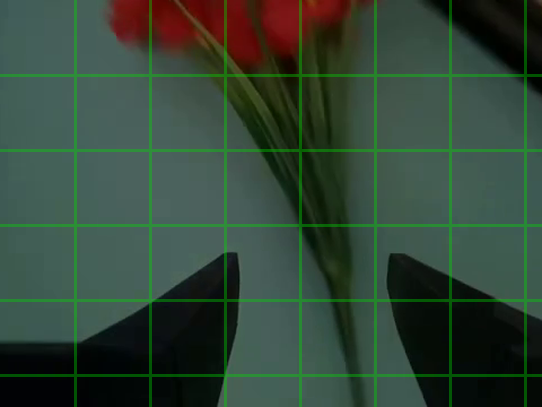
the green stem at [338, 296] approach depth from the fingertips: 2 inches
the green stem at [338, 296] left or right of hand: right
